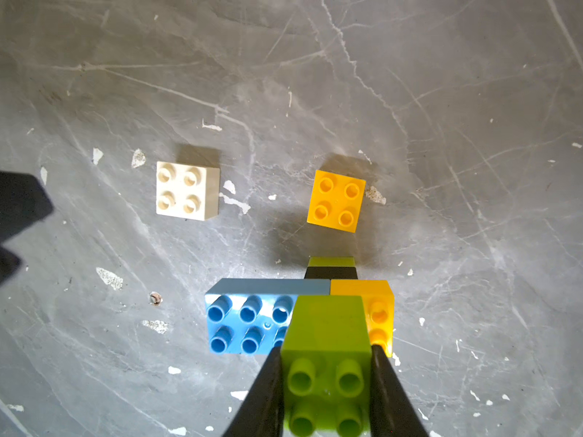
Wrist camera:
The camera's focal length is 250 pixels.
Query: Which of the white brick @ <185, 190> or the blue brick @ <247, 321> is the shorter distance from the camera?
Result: Looks like the blue brick.
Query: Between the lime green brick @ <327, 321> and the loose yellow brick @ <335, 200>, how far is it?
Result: 6.2 centimeters
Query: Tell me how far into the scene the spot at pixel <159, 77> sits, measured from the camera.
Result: The camera is 15.6 centimeters from the spot at pixel <159, 77>.
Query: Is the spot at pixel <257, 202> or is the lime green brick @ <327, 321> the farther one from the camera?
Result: Farther: the spot at pixel <257, 202>
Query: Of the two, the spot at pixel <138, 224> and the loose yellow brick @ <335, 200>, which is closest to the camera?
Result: Going with the loose yellow brick @ <335, 200>.
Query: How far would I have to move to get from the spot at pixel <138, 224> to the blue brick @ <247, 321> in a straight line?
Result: Approximately 10.5 centimeters.
